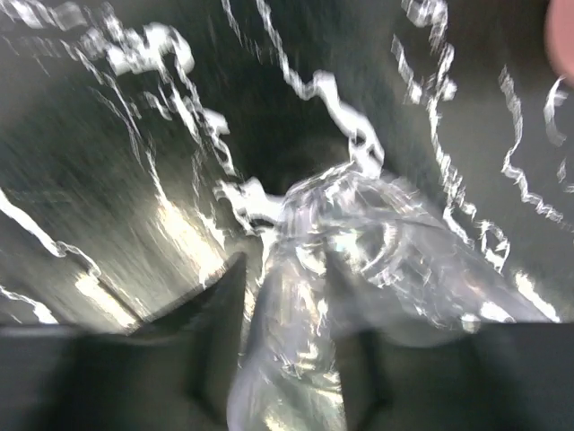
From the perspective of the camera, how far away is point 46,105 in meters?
0.138

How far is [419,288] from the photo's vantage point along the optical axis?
0.596 feet

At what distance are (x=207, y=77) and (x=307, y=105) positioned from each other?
0.135 ft

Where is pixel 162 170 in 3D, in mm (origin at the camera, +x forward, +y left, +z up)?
(150, 55, 21)

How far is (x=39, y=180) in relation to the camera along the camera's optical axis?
0.148 m

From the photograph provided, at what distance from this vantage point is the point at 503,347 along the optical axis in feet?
0.107

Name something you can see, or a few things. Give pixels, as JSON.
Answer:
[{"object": "clear glass", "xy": [395, 260]}]

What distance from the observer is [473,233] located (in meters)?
0.171

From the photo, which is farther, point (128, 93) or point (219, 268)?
point (219, 268)

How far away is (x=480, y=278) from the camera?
0.180m

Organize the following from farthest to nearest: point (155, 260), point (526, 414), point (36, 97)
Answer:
point (155, 260) → point (36, 97) → point (526, 414)

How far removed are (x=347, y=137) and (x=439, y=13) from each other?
0.058 metres

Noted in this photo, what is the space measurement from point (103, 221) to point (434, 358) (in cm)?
15.3

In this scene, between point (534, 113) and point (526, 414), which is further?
point (534, 113)

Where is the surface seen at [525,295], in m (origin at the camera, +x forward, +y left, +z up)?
(0.187, -0.126, -0.041)

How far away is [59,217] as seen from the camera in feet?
0.508

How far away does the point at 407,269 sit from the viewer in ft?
0.583

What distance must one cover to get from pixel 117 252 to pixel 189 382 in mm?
119
